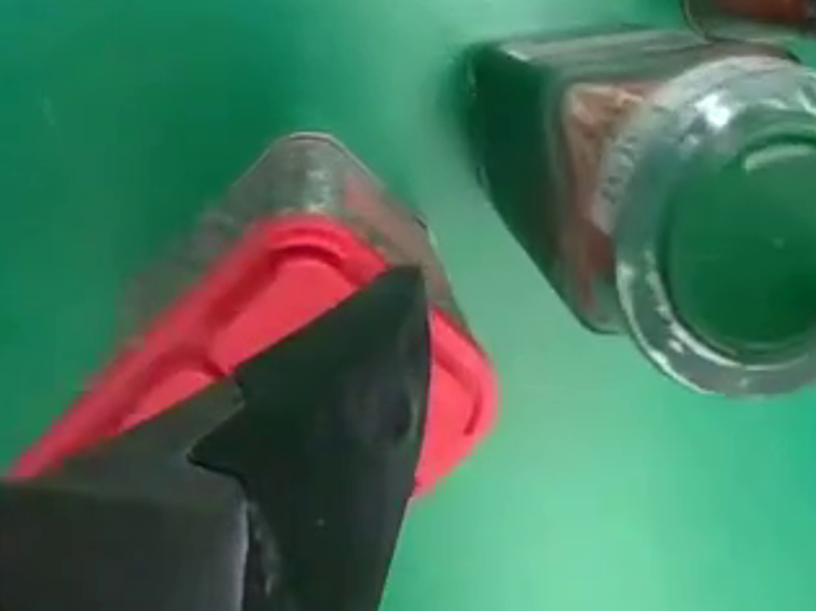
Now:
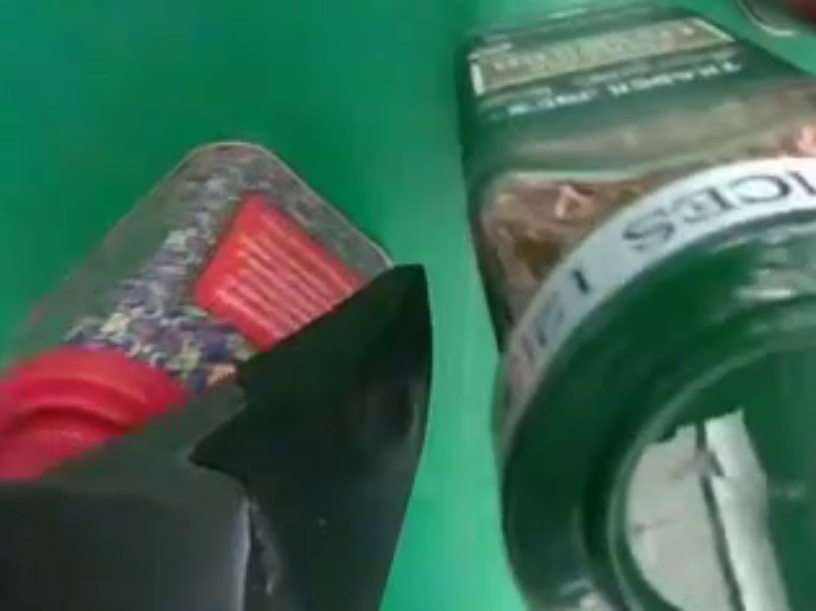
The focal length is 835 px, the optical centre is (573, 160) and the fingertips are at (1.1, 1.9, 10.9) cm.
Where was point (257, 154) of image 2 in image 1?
[329, 144]
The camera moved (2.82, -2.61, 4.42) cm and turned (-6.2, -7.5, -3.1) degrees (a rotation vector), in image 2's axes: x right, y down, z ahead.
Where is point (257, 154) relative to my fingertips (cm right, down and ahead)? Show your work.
In image 1: (329, 144)
Lens distortion: small
Without the rotation = (329, 144) rotated by (6.2, 7.5, 3.1) degrees = (446, 45)
Parallax in x = 446 - 257 = 189 px
Pixels from centre = 446 - 573 = -127 px
Depth = (focal length × move right - pixels from centre × move ahead) / parallax = (835 × 2.82 - (-127) × 4.42) / 189 = (2354.7 - (-561.34)) / 189 = 2916.04 / 189 = 15.4 cm
Right of the camera = (x - centre x) × depth / focal length = (257 - 573) × 15.4 / 835 = -5.8 cm
Down from the camera = (y - centre y) × depth / focal length = (154 - 160) × 15.4 / 835 = -0.1 cm
Offset = (right, down, depth) - fingertips = (-5.8, -0.1, 15.4) - (1.1, 1.9, 10.9) = (-6.9, -2.0, 4.5) cm
Would closing now pinch that exact spot? no
